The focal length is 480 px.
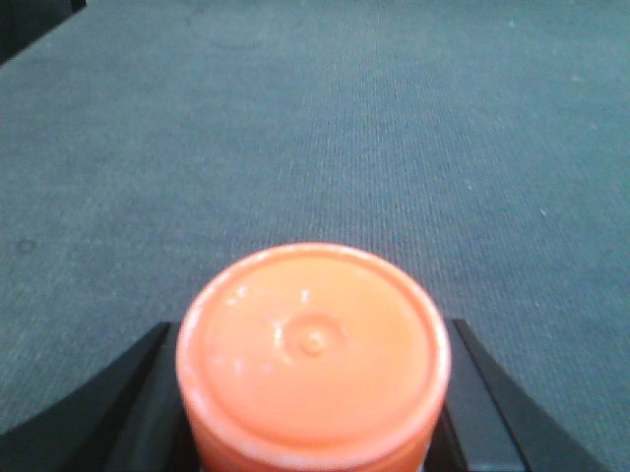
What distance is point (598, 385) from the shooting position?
0.544 feet

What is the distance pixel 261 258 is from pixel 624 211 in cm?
22.5

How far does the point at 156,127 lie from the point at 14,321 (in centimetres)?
13.4

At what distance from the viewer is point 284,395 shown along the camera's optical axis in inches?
2.87

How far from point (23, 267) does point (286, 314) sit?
147 mm

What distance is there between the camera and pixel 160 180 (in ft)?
0.769

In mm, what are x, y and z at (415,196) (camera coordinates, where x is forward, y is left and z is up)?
(239, -55, 9)

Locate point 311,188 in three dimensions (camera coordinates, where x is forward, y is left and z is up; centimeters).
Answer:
(23.8, -0.4, 1.3)

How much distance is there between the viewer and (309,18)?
421 mm

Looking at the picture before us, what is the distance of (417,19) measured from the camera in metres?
0.441

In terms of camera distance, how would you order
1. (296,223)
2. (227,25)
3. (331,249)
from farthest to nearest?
(227,25) > (296,223) > (331,249)

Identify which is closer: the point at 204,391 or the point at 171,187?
the point at 204,391

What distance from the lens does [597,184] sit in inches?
10.19

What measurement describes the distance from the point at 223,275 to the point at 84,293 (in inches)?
4.41

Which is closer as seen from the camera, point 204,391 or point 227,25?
point 204,391

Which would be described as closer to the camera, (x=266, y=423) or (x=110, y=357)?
(x=266, y=423)

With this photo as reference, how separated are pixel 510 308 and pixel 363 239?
0.064 m

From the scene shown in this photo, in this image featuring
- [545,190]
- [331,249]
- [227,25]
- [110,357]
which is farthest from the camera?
[227,25]

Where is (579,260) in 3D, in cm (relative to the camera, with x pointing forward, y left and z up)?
(21.3, -12.1, -2.0)

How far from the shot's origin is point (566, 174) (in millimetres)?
264

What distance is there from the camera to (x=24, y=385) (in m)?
0.149

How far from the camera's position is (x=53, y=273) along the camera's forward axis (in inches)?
7.32
